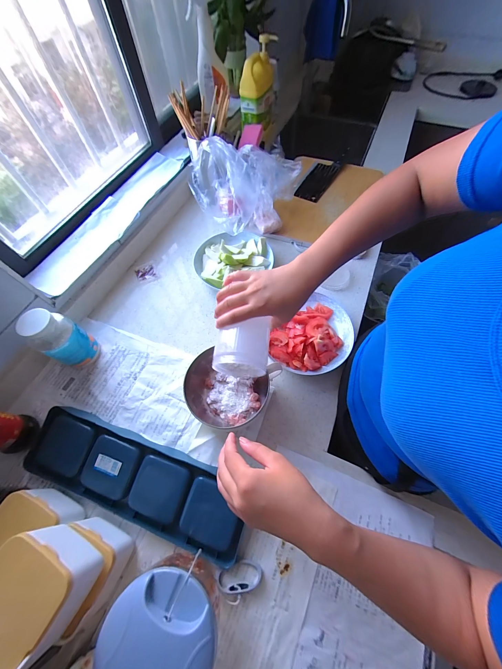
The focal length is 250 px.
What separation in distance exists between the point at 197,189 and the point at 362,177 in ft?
1.693

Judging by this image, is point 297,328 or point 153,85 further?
point 153,85

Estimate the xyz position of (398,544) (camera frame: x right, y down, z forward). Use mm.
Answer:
(150, 214, 253)

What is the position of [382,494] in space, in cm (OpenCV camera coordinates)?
(21.6, 26.3, 41.0)

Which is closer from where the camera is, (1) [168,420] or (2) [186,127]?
(1) [168,420]

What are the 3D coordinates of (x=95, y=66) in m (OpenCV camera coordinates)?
(-0.384, -0.662, 0.614)

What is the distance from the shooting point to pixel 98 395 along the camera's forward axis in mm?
497

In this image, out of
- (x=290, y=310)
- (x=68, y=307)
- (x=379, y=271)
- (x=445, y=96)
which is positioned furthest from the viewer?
(x=445, y=96)

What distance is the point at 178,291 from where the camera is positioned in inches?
24.10

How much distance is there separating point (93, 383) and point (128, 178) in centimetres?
56.4

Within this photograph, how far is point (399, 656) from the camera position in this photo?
332mm

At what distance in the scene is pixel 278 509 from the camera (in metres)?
0.238

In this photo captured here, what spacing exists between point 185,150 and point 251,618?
1035mm

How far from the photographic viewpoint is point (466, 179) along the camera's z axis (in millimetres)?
245

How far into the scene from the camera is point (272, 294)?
0.336 meters

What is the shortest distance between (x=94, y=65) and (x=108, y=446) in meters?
0.888

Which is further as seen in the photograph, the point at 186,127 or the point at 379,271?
the point at 379,271

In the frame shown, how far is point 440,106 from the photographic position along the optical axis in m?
1.057

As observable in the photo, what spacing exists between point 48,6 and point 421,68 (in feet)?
4.619

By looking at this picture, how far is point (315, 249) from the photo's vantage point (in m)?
0.333

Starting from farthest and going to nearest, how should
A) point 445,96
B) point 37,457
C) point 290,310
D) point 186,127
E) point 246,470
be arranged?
point 445,96
point 186,127
point 37,457
point 290,310
point 246,470

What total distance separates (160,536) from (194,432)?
0.512 ft

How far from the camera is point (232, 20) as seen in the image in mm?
694
